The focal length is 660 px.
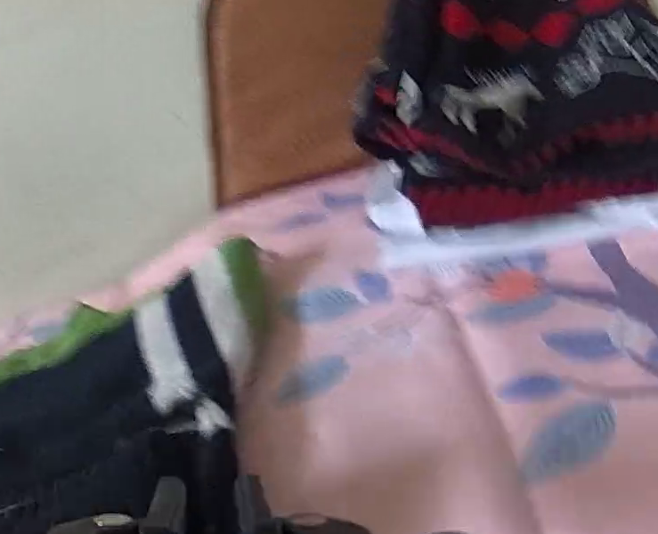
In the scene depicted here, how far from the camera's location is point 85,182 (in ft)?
1.493

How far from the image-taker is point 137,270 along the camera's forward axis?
0.472 metres

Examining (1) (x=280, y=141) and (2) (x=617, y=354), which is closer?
(2) (x=617, y=354)

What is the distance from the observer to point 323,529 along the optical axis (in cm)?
9.1

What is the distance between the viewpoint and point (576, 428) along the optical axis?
22.7cm

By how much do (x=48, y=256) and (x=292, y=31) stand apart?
24.4 centimetres

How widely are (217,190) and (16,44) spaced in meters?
0.187

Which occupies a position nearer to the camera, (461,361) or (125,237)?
(461,361)

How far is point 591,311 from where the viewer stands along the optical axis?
29.1cm

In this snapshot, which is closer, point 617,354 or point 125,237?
point 617,354

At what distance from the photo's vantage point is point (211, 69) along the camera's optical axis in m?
0.438

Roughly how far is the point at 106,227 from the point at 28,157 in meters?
0.081

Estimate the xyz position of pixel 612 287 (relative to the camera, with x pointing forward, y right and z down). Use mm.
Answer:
(296, 136, 6)

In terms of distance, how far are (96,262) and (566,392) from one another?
0.350 metres

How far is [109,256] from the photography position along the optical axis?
1.541ft

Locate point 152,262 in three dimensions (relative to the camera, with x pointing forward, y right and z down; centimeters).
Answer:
(47.0, -12.7, -0.5)

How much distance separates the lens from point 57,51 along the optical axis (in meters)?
0.431

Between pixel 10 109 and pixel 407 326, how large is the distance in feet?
1.077

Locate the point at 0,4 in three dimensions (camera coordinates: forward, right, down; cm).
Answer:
(42.0, -23.2, -20.3)

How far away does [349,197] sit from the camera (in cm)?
45.3

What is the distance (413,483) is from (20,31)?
407mm
